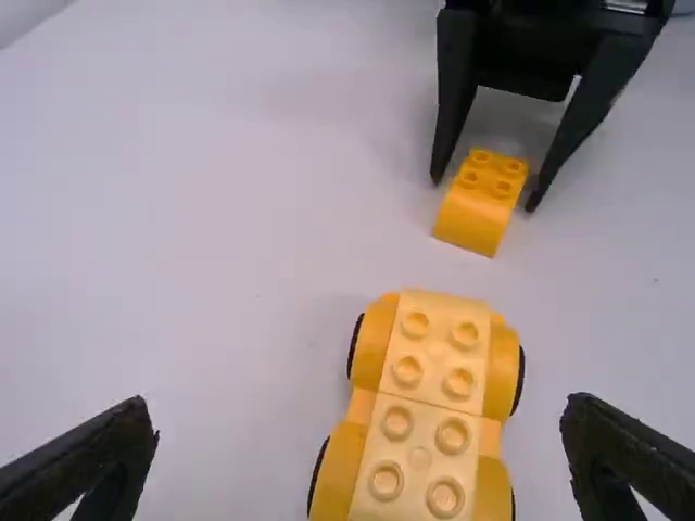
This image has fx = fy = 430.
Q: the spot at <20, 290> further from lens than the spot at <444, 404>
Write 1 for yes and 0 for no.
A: 1
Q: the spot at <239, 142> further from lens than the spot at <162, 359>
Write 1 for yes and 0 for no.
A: 1
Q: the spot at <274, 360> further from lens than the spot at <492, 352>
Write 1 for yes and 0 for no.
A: 1
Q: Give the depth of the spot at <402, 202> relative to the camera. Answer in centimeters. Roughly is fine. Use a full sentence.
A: The spot at <402, 202> has a depth from the camera of 23 cm.
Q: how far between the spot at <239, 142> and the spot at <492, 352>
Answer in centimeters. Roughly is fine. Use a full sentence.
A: The actual distance between the spot at <239, 142> and the spot at <492, 352> is close to 20 cm.
